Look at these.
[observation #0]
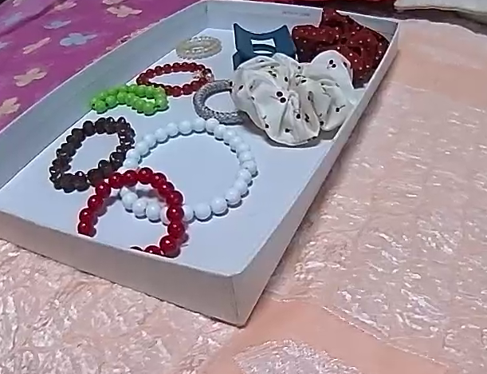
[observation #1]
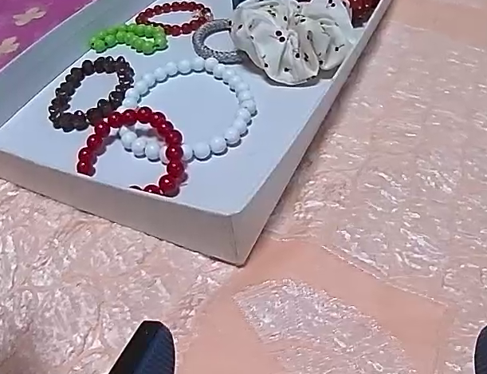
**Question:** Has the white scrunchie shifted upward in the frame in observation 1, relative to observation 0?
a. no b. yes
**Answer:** b

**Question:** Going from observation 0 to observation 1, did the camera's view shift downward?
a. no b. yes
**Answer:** b

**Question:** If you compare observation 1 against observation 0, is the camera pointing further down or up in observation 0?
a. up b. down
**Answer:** a

